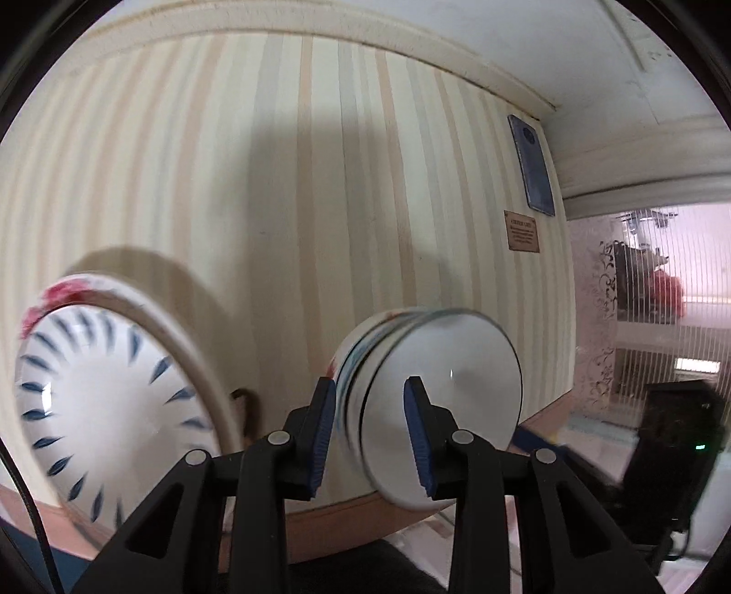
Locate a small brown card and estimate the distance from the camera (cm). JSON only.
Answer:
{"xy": [523, 231], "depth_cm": 30.2}

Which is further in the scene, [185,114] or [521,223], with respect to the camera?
[521,223]

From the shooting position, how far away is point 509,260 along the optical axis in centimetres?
28.7

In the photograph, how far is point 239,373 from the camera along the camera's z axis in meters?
0.178

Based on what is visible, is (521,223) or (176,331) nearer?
(176,331)

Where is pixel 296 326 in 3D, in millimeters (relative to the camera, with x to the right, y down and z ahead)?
(-51, 11, 194)

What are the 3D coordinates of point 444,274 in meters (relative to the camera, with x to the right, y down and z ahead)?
(0.070, -0.032, 0.247)

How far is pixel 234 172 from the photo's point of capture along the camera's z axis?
17.1 cm

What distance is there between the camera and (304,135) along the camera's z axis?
0.191 metres

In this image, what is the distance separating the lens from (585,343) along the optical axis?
0.439m

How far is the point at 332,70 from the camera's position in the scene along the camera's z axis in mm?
197

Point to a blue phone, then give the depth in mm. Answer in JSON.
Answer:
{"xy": [532, 169], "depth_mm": 314}

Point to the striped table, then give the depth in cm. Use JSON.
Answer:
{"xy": [274, 183], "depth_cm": 18.4}

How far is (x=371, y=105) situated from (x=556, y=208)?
1.059 ft

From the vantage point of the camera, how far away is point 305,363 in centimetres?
19.7

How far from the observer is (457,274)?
25.3 cm

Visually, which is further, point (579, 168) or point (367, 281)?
point (579, 168)

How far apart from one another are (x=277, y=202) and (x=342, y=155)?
69 mm

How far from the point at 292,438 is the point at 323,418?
0.015 metres

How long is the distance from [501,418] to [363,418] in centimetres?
8.3
